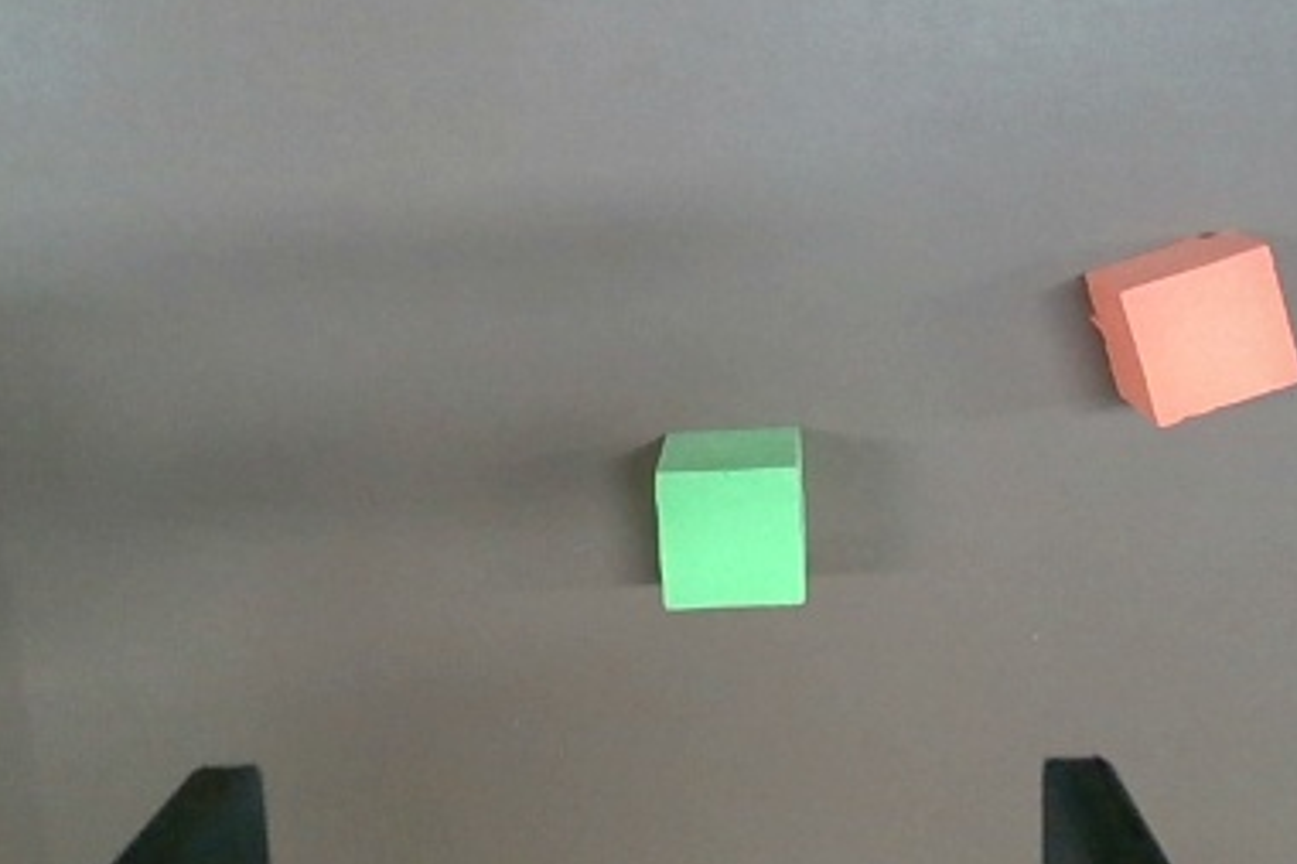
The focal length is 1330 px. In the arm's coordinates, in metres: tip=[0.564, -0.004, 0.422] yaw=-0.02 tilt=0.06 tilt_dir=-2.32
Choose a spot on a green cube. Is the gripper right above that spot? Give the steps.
Green cube: at (725, 483)
Where the gripper would land: (751, 278)
Error right in the image ≈ -0.010 m
Error up in the image ≈ -0.076 m
Image right, in the arm's axes = (cos(yaw), sin(yaw)) = (cos(-0.02), sin(-0.02)) = (1.000, -0.020)
Image up, in the arm's axes = (-sin(yaw), cos(yaw)) = (0.020, 1.000)
Move = error right × image right + error up × image up = -0.010 × (1.000, -0.020) + (-0.076) × (0.020, 1.000) = (-0.012, -0.076) m
Goal = tip + move = (0.564, -0.004) + (-0.012, -0.076) = (0.552, -0.080) m
Length of the move = √((-0.012)² + (-0.076)²) = 0.077 m
Lined up (within 0.02 m)? 0.077 ≥ 0.02, so no
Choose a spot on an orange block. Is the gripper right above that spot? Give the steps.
Orange block: at (1189, 312)
Where the gripper would land: (751, 278)
Error right in the image ≈ 0.175 m
Error up in the image ≈ -0.005 m
Image right, in the arm's axes = (cos(yaw), sin(yaw)) = (cos(-0.02), sin(-0.02)) = (1.000, -0.020)
Image up, in the arm's axes = (-sin(yaw), cos(yaw)) = (0.020, 1.000)
Move = error right × image right + error up × image up = 0.175 × (1.000, -0.020) + (-0.005) × (0.020, 1.000) = (0.175, -0.009) m
Goal = tip + move = (0.564, -0.004) + (0.175, -0.009) = (0.739, -0.013) m
Length of the move = √(0.175² + (-0.009)²) = 0.175 m
Lined up (within 0.02 m)? 0.175 ≥ 0.02, so no
